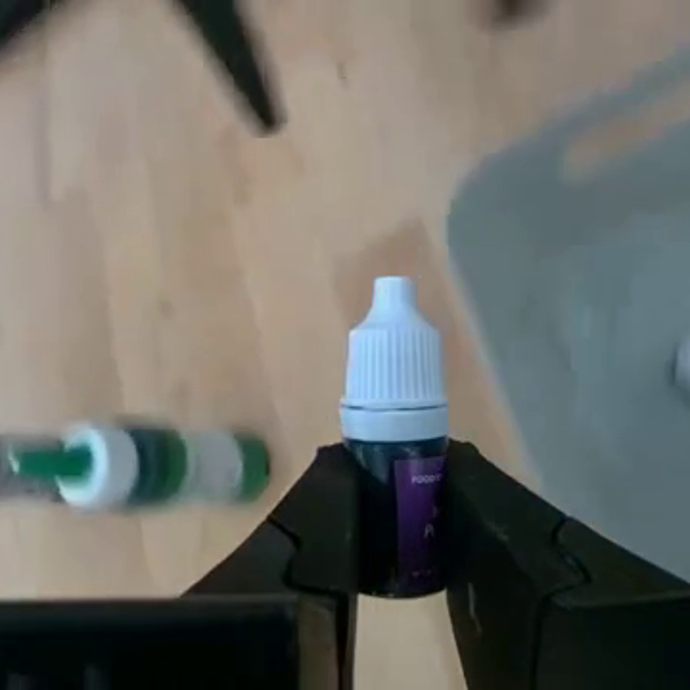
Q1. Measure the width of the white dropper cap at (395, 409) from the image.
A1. 0.6 in.

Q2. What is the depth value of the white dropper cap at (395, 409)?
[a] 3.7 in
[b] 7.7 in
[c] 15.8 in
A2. a

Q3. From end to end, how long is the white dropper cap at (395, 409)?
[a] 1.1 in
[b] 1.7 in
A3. a

